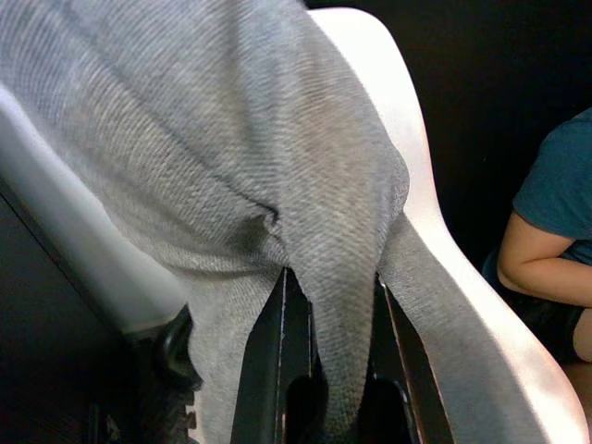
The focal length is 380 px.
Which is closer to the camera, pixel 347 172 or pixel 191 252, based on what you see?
pixel 347 172

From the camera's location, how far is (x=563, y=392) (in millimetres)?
475

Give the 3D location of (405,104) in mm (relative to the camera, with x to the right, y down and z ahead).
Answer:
(127, -138, 449)

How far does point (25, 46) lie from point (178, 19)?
29 millimetres

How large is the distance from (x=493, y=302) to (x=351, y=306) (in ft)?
1.810

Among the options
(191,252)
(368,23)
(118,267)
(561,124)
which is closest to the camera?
(191,252)

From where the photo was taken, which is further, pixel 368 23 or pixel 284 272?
pixel 368 23

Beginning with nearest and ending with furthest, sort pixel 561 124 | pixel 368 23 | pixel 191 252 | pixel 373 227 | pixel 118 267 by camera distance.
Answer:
1. pixel 373 227
2. pixel 191 252
3. pixel 368 23
4. pixel 561 124
5. pixel 118 267

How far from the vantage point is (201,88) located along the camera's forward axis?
7.1 centimetres

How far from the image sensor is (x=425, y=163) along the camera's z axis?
1.650 ft

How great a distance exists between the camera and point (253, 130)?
2.83 inches

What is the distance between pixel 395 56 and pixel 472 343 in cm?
37.8

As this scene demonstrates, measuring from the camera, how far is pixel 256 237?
8.5 centimetres

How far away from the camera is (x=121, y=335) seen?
2.828 feet

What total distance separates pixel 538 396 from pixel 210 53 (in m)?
0.574

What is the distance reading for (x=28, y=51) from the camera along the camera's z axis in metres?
0.071

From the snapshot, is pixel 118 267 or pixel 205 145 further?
pixel 118 267

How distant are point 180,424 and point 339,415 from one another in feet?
2.854

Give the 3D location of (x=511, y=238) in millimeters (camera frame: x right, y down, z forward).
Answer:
(356, 30, 630)

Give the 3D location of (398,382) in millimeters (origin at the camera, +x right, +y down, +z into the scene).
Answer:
(17, 27, 62)

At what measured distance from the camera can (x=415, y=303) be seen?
11.0 cm

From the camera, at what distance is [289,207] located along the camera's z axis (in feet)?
0.227
